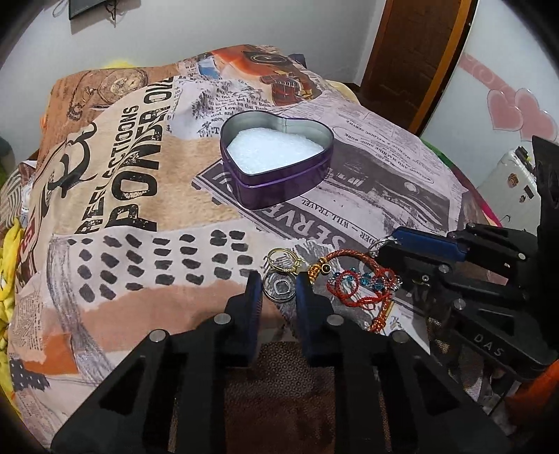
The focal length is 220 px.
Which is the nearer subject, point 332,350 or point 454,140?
point 332,350

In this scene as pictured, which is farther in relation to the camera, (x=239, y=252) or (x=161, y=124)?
(x=161, y=124)

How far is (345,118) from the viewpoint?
25.0cm

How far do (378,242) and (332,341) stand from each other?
0.100m

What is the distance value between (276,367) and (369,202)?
14.2 cm

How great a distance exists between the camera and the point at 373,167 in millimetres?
196

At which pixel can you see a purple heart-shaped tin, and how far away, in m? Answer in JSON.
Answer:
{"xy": [280, 182], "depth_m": 0.149}

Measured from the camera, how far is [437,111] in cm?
80.0

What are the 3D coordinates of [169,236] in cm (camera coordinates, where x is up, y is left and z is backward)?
(-0.7, 7.4, -13.2)

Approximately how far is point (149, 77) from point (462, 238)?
0.613 m

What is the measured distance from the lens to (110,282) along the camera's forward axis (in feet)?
0.301

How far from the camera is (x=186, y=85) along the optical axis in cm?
23.2

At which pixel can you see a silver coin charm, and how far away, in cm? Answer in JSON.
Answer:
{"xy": [278, 289], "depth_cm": 12.5}

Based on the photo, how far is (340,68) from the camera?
1.559 metres

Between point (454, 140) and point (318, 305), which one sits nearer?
point (318, 305)

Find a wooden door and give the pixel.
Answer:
[416, 52]

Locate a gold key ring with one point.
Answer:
(285, 264)

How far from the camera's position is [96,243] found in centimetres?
9.6

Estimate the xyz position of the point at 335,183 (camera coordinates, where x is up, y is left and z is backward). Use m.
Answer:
(0.036, -0.049, -0.181)

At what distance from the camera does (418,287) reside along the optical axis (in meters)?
0.125

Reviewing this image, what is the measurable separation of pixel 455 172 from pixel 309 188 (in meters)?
0.256
